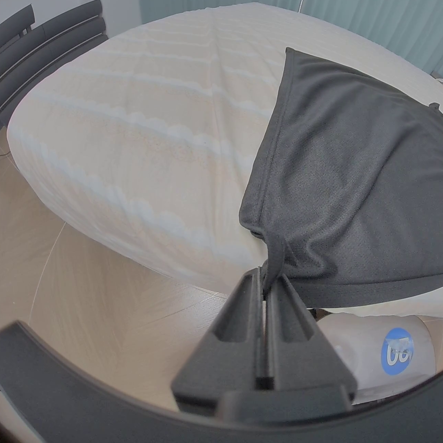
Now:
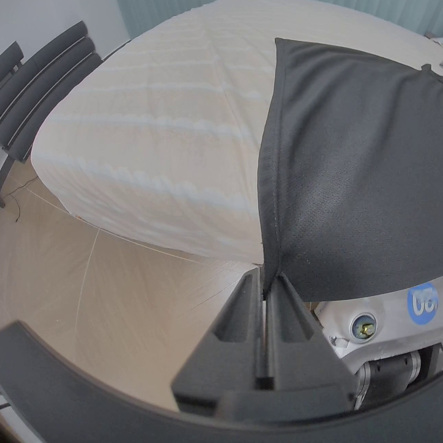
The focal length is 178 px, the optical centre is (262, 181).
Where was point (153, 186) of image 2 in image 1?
[106, 195]
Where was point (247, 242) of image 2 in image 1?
[209, 278]
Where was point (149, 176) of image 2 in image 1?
[103, 183]
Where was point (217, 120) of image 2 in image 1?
[195, 128]
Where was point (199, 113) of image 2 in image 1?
[177, 116]
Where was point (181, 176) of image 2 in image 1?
[138, 191]
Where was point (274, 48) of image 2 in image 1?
[283, 57]
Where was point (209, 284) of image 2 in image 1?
[171, 299]
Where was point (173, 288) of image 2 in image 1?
[133, 296]
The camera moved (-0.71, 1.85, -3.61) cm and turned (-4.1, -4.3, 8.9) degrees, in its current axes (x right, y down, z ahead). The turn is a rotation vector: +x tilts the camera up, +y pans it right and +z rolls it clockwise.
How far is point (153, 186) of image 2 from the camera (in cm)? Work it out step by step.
Match in image 1: (106, 195)
Lens distortion: too large to triangulate
Depth ≈ 16.9 cm
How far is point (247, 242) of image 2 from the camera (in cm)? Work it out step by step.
Match in image 1: (209, 278)
Lens distortion: too large to triangulate
Depth ≈ 20.4 cm
